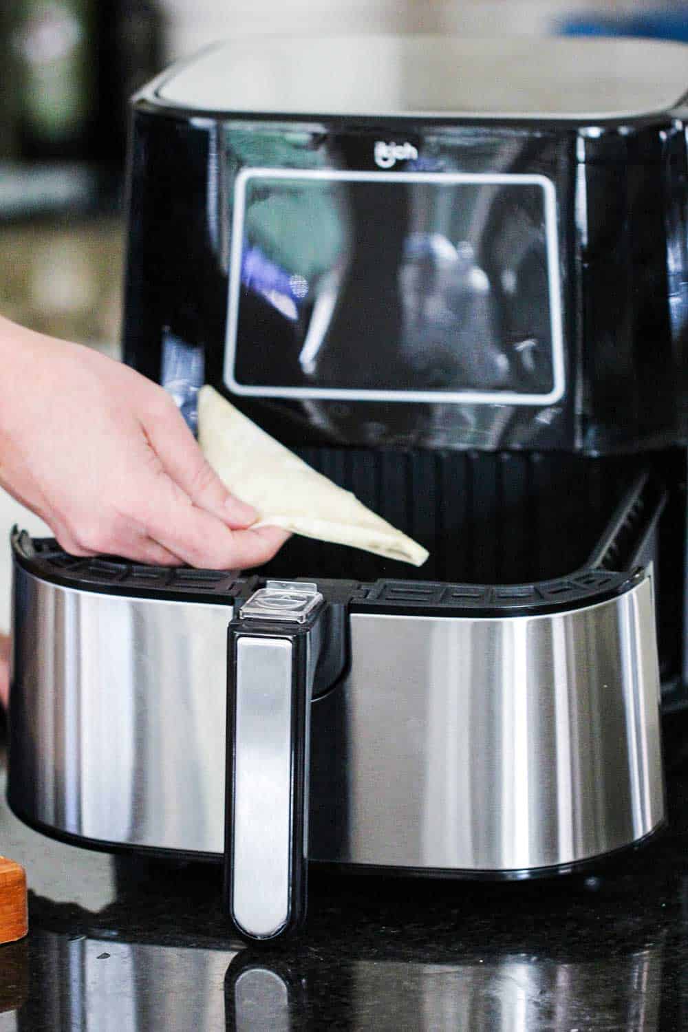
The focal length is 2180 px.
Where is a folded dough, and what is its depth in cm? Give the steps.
Pixel: (291, 485)
Opposite edges: (198, 421), (419, 565)
Size in pixels = √((419 − 198)² + (565 − 421)²) = 264 px
Real size ≈ 12.2 cm
Depth = focal length × real size / size in pixels = 2180 × 12.2 / 264 = 100.7 cm
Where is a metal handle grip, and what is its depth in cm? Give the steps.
Pixel: (268, 772)
Opposite edges: (265, 939), (272, 602)
Size in pixels = √((272 − 265)² + (939 − 602)²) = 337 px
Real size ≈ 13.5 cm
Depth = focal length × real size / size in pixels = 2180 × 13.5 / 337 = 87.3 cm
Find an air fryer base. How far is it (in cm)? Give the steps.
Pixel: (358, 871)
Opposite edges: (18, 819), (662, 835)
Size in pixels = √((662 − 18)² + (835 − 819)²) = 644 px
Real size ≈ 27.5 cm
Depth = focal length × real size / size in pixels = 2180 × 27.5 / 644 = 93.1 cm
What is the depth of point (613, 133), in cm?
106.4
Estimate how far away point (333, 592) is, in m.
0.913
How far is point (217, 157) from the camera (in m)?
1.103
